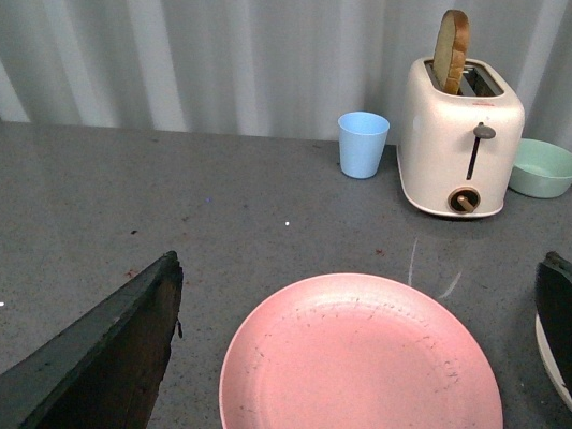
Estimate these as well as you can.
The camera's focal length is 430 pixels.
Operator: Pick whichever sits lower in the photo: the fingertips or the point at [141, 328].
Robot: the point at [141, 328]
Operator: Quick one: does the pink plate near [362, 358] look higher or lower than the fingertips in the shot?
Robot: lower
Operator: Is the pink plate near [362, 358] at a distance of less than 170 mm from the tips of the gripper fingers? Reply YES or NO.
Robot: NO
